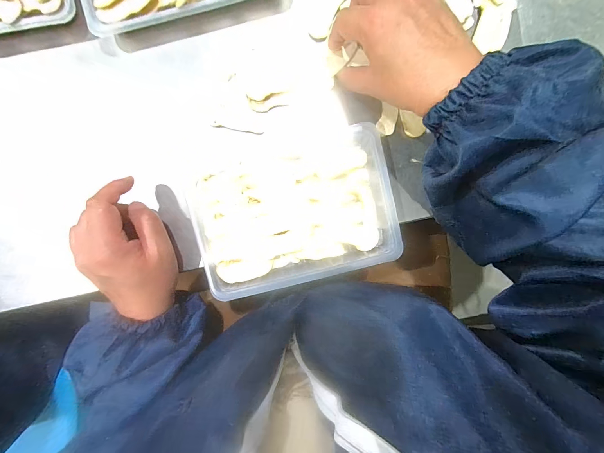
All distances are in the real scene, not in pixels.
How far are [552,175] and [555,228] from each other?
0.04m

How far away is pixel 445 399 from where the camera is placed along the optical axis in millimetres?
169

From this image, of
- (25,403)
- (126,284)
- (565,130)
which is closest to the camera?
(565,130)

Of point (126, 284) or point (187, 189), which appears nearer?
point (126, 284)

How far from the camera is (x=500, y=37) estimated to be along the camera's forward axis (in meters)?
0.30

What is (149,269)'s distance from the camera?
26.3 centimetres

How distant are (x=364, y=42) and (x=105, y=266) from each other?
0.29 m

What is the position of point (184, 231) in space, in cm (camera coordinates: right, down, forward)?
(-13.0, 0.5, 30.6)

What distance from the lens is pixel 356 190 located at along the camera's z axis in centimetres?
30.4

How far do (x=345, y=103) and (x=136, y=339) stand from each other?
0.32 metres

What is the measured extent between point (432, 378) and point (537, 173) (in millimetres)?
159

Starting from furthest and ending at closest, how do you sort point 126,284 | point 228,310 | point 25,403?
point 25,403 → point 228,310 → point 126,284

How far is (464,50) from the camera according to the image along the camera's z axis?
0.653 feet

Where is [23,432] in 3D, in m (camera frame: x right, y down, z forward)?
(-0.558, 0.414, 0.556)

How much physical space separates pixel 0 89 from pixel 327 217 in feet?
1.25

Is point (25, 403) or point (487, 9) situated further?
point (25, 403)

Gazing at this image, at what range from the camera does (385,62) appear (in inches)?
8.66

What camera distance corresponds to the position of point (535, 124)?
17.0 centimetres

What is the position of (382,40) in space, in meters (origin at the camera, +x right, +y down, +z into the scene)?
(0.062, -0.144, 0.215)

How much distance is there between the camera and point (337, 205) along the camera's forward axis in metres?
0.30

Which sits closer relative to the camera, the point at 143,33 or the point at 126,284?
the point at 126,284

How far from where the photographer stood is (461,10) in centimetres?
29.5
